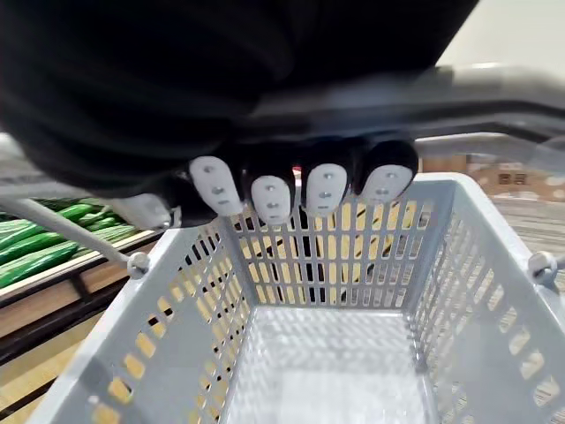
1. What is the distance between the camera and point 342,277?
334mm
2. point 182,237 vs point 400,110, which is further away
Point 182,237
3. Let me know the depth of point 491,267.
160mm
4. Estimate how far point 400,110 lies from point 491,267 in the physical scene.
149mm
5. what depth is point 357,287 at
334mm
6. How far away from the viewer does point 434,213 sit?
252mm
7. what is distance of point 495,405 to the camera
146mm
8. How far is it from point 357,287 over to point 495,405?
190mm
